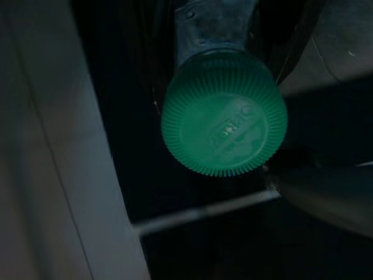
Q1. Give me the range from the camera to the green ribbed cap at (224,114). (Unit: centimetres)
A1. 6.5 cm

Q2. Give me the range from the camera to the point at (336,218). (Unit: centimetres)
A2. 15.8 cm

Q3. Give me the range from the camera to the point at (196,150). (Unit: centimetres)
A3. 7.2 cm

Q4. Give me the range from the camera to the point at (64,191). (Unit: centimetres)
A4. 77.0 cm

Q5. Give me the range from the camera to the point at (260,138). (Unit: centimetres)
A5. 6.9 cm

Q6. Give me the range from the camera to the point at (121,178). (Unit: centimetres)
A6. 76.7 cm

